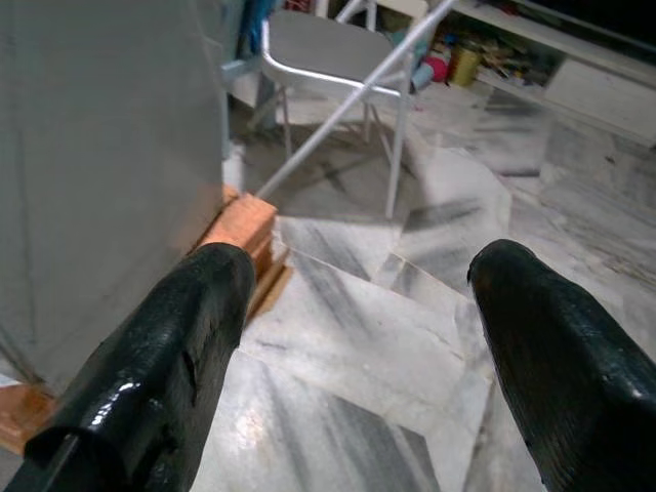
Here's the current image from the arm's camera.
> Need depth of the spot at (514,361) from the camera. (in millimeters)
~81 millimeters.
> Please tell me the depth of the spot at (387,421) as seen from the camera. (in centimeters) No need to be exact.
~85 centimeters.
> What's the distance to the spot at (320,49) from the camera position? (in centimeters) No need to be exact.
~101 centimeters.
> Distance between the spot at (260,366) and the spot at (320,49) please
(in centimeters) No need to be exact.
~76 centimeters.
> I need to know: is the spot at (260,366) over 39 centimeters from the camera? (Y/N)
Y.
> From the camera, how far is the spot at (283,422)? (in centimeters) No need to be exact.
~81 centimeters.
